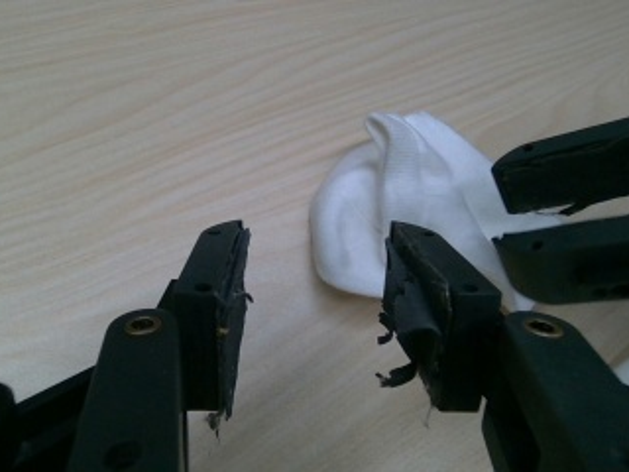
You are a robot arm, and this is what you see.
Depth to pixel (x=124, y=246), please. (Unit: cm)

It's about 15.2 centimeters away.

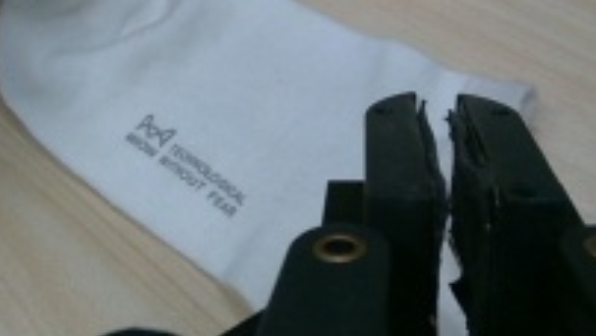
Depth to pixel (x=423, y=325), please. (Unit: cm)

It's about 7.5 centimeters away.

